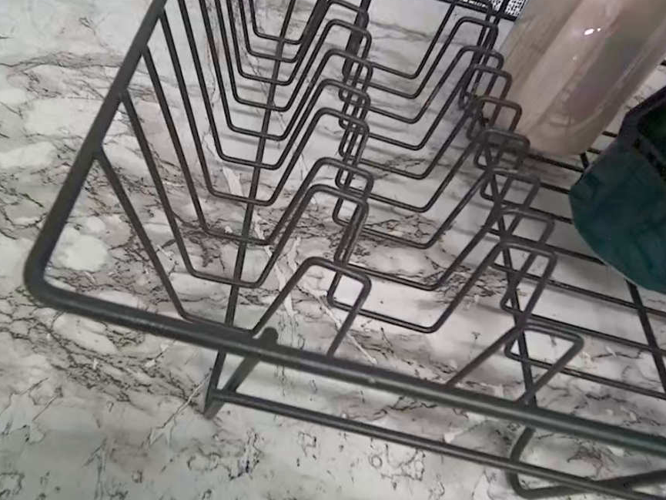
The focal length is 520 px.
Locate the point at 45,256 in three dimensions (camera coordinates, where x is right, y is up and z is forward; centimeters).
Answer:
(-7.2, -0.2, 12.0)

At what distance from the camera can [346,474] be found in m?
0.235

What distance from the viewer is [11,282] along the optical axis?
228mm

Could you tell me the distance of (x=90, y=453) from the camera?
0.200 meters

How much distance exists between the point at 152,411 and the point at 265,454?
2.06 inches

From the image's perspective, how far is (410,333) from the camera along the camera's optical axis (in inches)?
11.41

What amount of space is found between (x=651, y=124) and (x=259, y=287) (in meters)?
0.204

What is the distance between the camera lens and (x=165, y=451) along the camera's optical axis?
0.212 metres

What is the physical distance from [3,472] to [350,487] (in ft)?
0.472

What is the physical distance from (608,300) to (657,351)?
0.118ft

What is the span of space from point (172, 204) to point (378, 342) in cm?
13.5

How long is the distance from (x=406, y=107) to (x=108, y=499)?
32.2cm

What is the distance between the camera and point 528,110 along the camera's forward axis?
312mm

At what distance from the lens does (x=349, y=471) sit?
236 millimetres

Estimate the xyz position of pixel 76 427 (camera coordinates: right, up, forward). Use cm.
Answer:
(-10.8, -7.0, 20.4)

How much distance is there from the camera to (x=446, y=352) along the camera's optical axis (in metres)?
0.290

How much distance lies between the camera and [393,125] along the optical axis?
0.389 metres

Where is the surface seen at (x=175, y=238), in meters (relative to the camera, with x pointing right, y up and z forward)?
(-0.087, 0.006, 0.274)
